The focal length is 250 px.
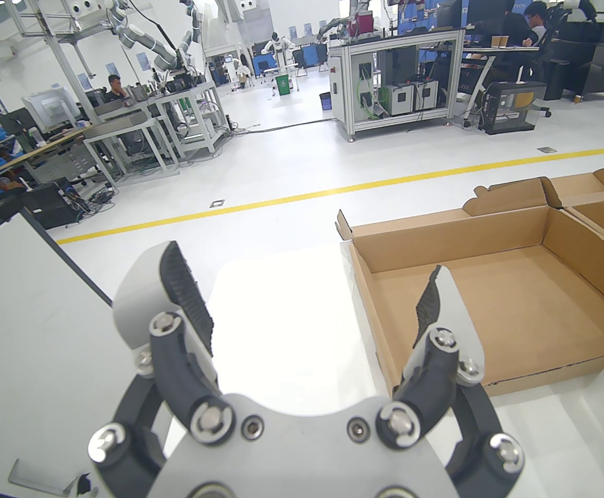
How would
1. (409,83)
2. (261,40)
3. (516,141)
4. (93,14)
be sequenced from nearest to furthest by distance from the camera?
(516,141) < (409,83) < (93,14) < (261,40)

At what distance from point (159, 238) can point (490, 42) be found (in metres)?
3.697

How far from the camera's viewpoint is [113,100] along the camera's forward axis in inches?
135.54

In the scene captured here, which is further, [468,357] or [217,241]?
[217,241]

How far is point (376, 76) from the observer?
2906mm

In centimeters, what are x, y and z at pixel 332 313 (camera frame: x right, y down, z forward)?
(4.6, 9.6, 36.9)

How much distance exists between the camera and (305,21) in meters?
4.739

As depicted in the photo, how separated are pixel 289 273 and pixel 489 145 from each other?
9.016 feet

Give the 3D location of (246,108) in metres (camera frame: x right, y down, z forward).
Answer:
(-1.119, -2.853, 5.049)

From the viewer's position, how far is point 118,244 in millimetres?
2104

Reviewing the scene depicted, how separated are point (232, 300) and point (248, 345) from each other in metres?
0.095

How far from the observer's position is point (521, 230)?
374 millimetres

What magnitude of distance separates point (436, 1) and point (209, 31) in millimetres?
4185

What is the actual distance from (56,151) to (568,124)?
5.791m

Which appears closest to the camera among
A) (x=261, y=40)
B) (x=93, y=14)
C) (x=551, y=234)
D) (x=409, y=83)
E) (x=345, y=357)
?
(x=345, y=357)

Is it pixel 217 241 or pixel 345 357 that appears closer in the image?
pixel 345 357

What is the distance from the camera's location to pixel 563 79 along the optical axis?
286.5 centimetres

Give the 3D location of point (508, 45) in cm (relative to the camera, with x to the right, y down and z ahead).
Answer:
(213.4, -211.9, 236.8)

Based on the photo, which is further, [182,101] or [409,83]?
[182,101]

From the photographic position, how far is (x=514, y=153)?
2.083 metres

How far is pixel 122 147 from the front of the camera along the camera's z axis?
355.1 cm

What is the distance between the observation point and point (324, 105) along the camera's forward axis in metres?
4.111

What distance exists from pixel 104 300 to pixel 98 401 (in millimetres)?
205
